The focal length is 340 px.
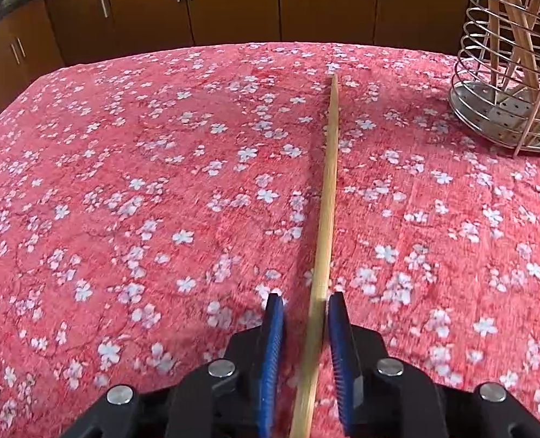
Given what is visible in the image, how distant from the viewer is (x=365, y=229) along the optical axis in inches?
5.98

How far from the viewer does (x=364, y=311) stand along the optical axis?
127mm

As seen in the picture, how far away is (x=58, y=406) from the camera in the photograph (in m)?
0.106

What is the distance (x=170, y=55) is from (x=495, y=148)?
0.313 m

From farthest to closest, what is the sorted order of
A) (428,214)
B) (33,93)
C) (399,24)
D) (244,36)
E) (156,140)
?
(244,36) > (399,24) > (33,93) > (156,140) > (428,214)

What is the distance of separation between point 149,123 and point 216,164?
8.0 cm

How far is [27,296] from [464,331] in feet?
0.696

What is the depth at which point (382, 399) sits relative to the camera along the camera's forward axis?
0.067 m

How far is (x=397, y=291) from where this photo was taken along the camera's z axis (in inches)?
5.12

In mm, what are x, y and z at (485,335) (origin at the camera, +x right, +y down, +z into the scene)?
(87, 49, 111)

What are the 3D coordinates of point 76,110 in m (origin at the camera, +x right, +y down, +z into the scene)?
(-0.182, -0.099, 0.264)

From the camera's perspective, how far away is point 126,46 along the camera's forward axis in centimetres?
130.7

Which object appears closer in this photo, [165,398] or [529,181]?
[165,398]

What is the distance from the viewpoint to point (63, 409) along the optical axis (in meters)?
0.106

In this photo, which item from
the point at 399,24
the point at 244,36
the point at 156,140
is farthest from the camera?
the point at 244,36

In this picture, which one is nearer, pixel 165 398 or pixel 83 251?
pixel 165 398

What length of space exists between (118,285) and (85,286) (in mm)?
20

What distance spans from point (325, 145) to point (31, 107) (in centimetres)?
32.1

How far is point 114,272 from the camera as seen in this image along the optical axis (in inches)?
5.87

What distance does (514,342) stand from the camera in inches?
4.16

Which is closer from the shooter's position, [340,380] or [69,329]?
[340,380]

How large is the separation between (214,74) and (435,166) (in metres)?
0.197

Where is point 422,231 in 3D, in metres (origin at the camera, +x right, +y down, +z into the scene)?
(0.072, 0.006, 0.147)
